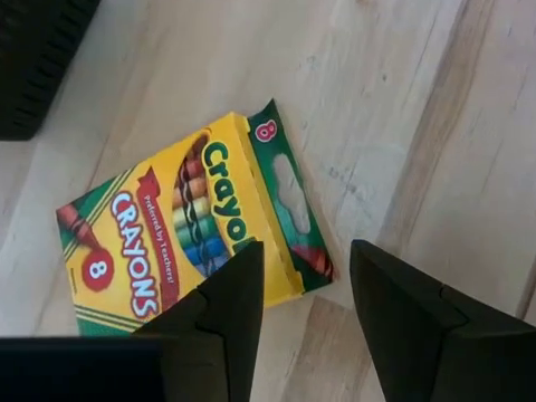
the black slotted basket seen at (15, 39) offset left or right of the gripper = Left by 0.123 meters.
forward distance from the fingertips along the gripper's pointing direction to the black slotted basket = 0.071 meters.
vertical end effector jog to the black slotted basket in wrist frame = Up by 0.066 meters.
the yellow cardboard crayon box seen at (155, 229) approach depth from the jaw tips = 0.033 meters.
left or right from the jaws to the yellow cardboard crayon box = Left.
